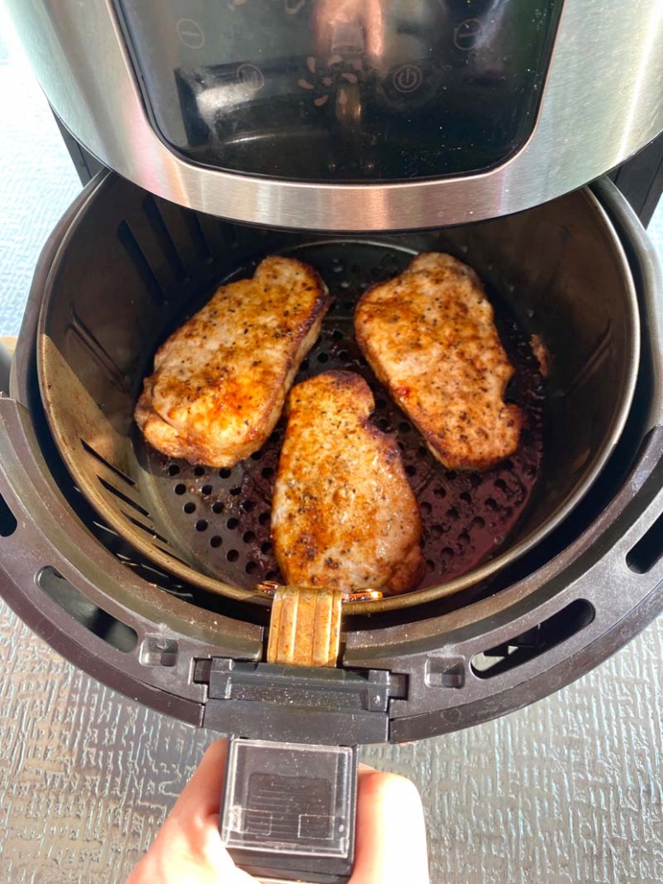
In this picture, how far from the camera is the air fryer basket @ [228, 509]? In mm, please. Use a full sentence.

The distance between the lens and the air fryer basket @ [228, 509] is 308mm.

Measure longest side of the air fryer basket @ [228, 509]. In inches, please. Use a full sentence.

Physically, the air fryer basket @ [228, 509] is about 8.7in in length.

